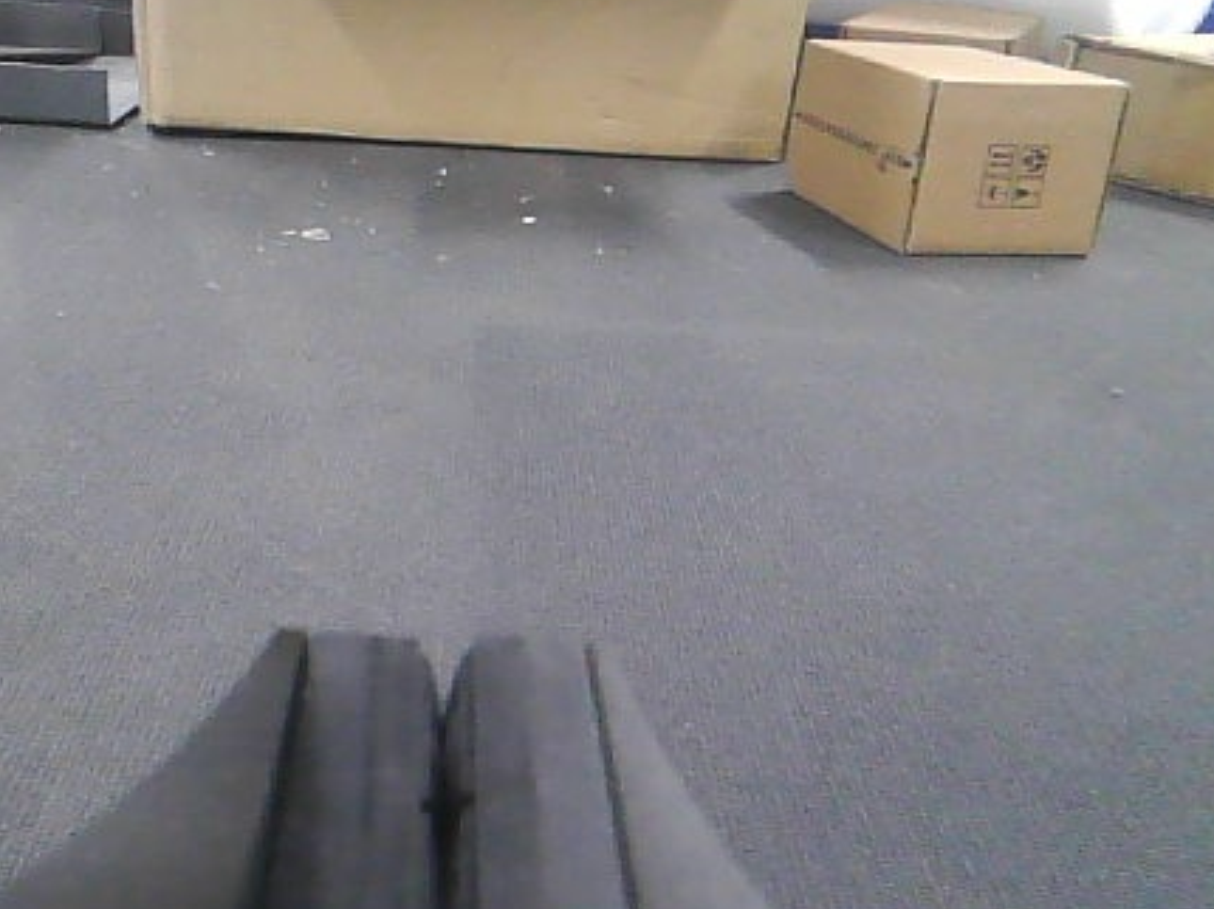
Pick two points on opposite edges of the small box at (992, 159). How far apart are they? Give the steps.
Actual size ~ 19.6 cm
Edge pixels: (788, 124), (1108, 180)
Size in pixels = sqrt((1108 - 788)**2 + (180 - 124)**2) = 325 px
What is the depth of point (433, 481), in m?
0.47
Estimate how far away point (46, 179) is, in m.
0.82
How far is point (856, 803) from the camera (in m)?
0.33
